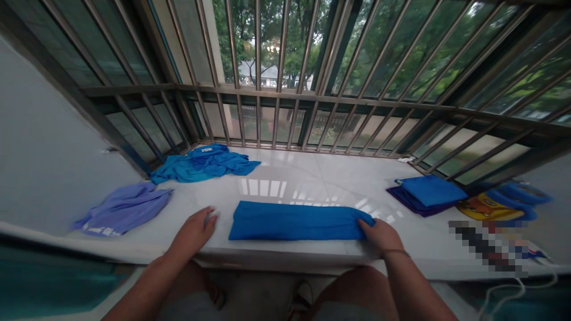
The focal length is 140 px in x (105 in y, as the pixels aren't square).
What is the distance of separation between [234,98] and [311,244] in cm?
86.4

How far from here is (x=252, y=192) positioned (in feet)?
4.703

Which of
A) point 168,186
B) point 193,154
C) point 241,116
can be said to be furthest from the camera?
point 241,116

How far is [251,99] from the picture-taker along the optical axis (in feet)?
2.448

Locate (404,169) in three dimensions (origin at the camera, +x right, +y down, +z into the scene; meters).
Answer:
(0.835, 0.118, 0.934)

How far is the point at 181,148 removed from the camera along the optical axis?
0.830 metres

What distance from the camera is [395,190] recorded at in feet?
2.133

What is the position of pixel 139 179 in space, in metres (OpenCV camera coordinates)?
(-0.626, 0.137, 0.608)

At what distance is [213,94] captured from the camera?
756 millimetres

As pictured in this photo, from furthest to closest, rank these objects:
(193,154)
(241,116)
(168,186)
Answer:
(241,116), (193,154), (168,186)

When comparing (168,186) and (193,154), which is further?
(193,154)

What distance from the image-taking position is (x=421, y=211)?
0.536 meters

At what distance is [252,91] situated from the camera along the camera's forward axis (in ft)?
2.213

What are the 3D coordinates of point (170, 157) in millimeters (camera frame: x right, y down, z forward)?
(-567, 11, 705)

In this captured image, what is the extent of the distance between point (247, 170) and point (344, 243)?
0.521 metres

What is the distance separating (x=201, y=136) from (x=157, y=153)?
1.197 ft

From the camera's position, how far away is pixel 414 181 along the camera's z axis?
2.129 feet

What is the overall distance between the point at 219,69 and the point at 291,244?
244.3cm

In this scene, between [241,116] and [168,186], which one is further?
[241,116]

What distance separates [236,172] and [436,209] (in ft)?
2.889

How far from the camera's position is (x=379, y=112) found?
0.776 metres

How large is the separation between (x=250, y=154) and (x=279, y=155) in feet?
0.690
